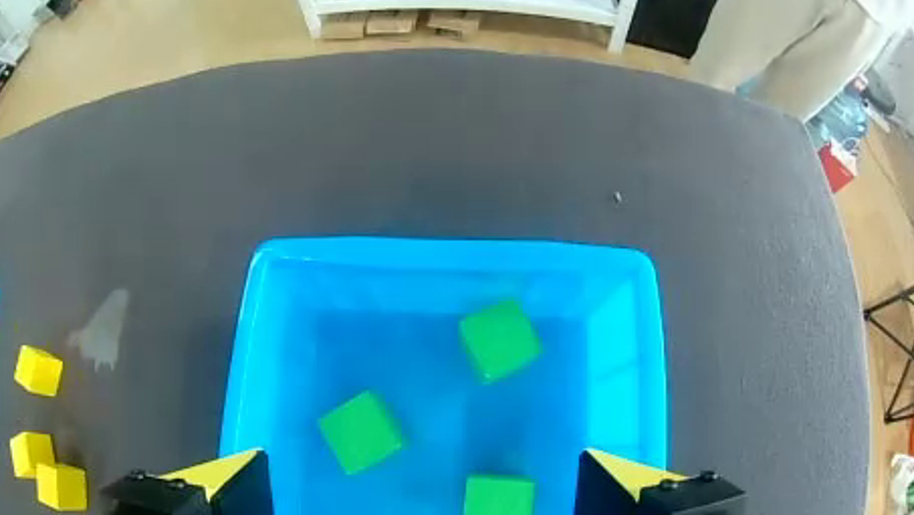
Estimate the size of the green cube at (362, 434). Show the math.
Physical size ≈ 3.1 cm
Endpoints: (344, 405), (379, 462)
Size in the image = √((379 - 344)² + (462 - 405)²) = 67 px
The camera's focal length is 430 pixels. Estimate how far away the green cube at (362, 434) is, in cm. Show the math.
Depth = focal length × physical size / size in the image = 430 × 3.1 / 67 = 19.9 cm
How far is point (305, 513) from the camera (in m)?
0.202
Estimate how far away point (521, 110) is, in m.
0.270
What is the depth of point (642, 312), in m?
0.158
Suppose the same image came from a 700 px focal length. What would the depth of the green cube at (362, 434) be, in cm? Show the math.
Depth = focal length × physical size / size in the image = 700 × 3.1 / 67 = 32.4 cm
